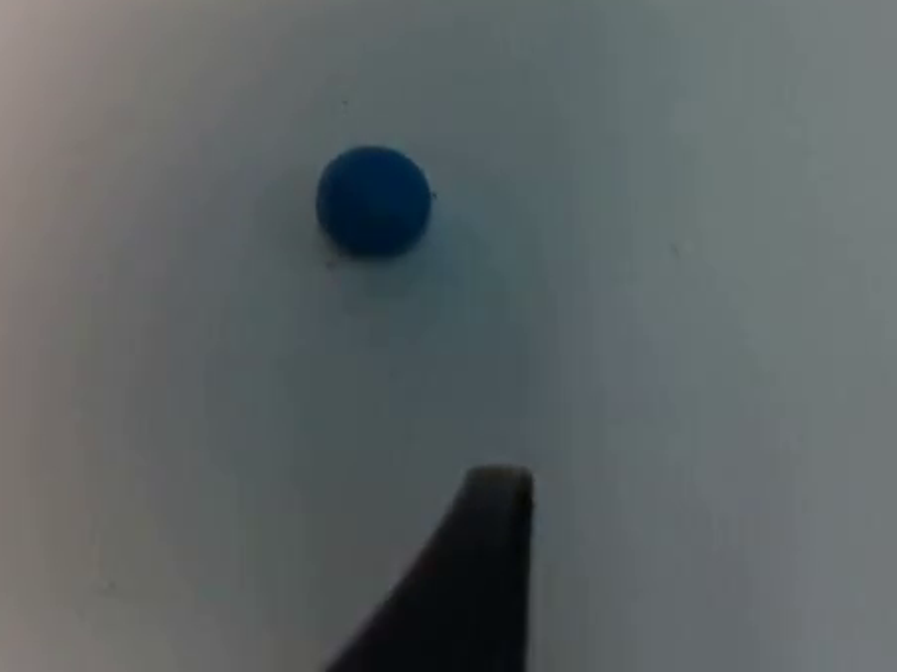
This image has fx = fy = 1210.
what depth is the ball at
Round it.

The ball sits about 45 cm away.

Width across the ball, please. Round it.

4 cm, roughly.

